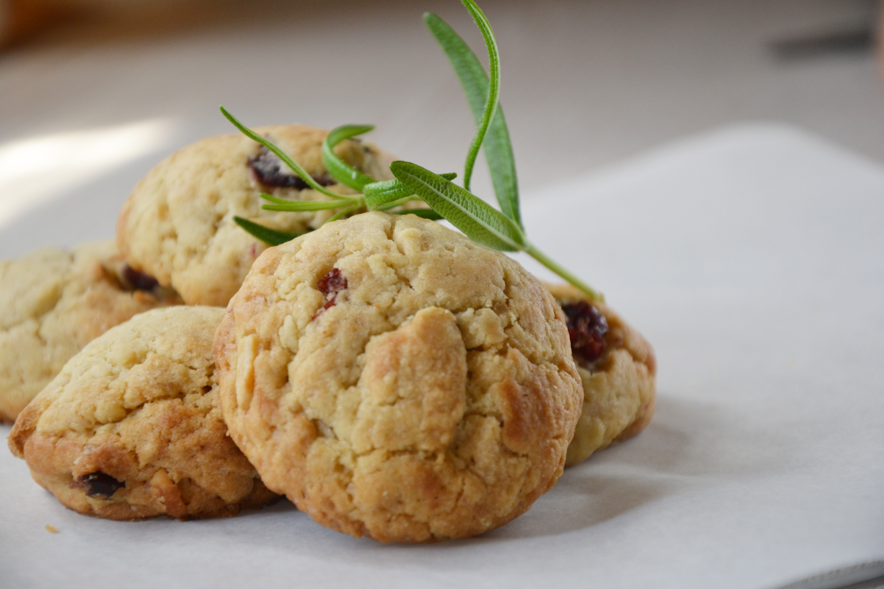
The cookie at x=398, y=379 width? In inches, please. about 2.1 in
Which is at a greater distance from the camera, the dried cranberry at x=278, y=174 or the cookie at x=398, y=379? the dried cranberry
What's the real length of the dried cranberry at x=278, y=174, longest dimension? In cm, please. about 1.4 cm
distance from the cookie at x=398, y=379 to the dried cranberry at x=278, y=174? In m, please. about 0.054 m
